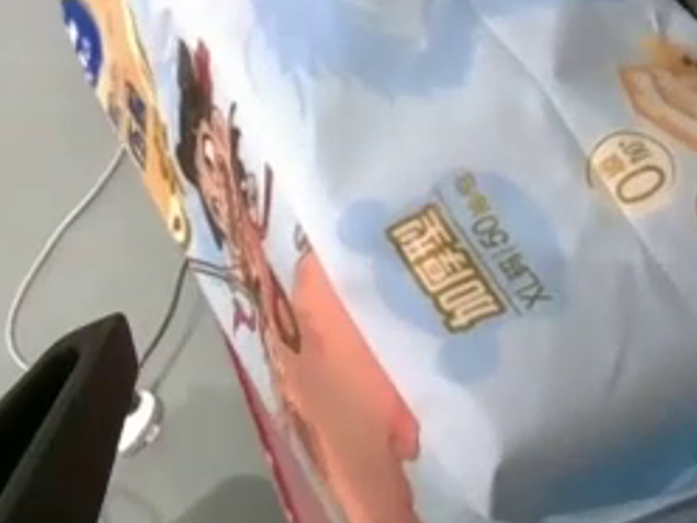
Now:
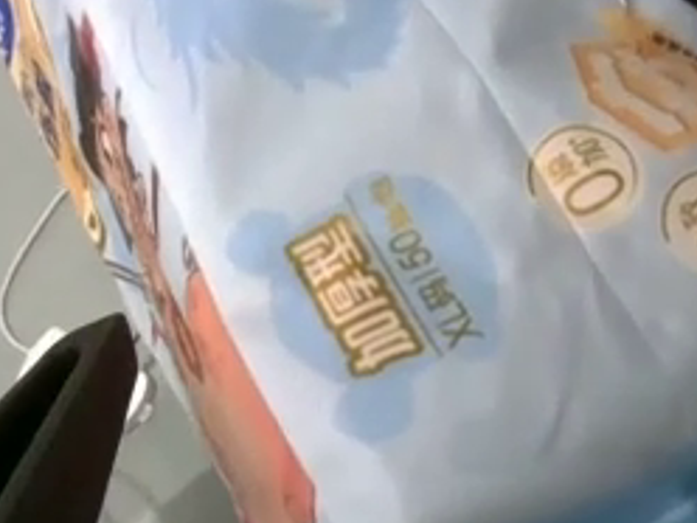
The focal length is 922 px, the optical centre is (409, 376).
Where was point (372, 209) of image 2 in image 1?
[457, 199]
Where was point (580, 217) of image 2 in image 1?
[629, 205]
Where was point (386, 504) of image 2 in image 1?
[480, 433]
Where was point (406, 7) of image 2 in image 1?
[478, 35]
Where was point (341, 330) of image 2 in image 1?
[437, 296]
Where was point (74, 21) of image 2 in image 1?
[187, 45]
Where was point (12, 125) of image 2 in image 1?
[21, 152]
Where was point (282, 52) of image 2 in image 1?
[376, 71]
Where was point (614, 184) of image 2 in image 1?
[656, 177]
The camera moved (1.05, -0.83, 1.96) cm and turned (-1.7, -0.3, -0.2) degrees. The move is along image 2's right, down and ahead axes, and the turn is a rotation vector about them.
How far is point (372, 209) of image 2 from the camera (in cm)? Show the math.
Same point in image 1: (457, 199)
Lens distortion: small
With the camera's turn undone = (457, 199) rotated by (1.7, 0.3, 0.2) degrees = (463, 171)
Disparity in x = 463 − 372 = 91 px
Pixels from centre = 463 − 409 = 54 px
Depth = (focal length × move right − pixels from centre × move ahead) ÷ disparity = (922 × 1.05 − 54 × 1.96) ÷ 91 = (968.1 − 105.84) ÷ 91 = 862.26 ÷ 91 = 9.5 cm
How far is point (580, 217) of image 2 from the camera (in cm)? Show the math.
Same point in image 1: (629, 205)
Lens distortion: small
With the camera's turn undone = (629, 205) rotated by (1.7, 0.3, 0.2) degrees = (636, 177)
Disparity in x = 636 − 580 = 56 px
Pixels from centre = 636 − 409 = 227 px
Depth = (focal length × move right − pixels from centre × move ahead) ÷ disparity = (922 × 1.05 − 227 × 1.96) ÷ 56 = (968.1 − 444.92) ÷ 56 = 523.18 ÷ 56 = 9.3 cm
